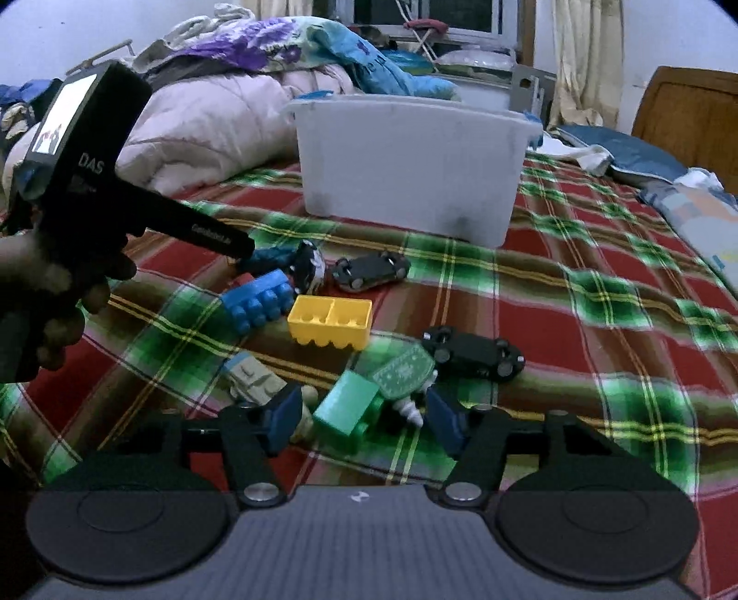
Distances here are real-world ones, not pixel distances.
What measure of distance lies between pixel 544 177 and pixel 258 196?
57.0 cm

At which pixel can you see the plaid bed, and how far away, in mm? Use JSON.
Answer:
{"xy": [600, 286], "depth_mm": 290}

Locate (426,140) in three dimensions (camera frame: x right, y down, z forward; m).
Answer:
(0.060, -0.161, 0.298)

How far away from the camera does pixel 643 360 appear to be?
0.200 metres

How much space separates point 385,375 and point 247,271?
16.4cm

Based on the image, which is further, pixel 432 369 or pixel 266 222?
pixel 266 222

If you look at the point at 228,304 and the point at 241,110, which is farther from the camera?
the point at 241,110

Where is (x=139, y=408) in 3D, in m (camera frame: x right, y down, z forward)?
(-0.141, 0.062, 0.178)

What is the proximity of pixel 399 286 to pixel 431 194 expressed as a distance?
0.122 m

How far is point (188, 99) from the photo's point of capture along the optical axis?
434 millimetres

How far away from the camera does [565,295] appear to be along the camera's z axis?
0.901 feet

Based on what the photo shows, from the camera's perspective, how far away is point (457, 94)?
46.17 inches

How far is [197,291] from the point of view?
26.4 centimetres

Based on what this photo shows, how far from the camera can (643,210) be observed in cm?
52.5

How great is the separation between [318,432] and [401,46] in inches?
112.42

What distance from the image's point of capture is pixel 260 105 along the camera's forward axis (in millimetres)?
495

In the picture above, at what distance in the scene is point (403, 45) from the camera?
2.073 metres

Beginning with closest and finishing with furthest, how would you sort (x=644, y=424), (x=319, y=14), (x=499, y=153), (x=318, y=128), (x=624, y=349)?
(x=644, y=424), (x=624, y=349), (x=499, y=153), (x=318, y=128), (x=319, y=14)
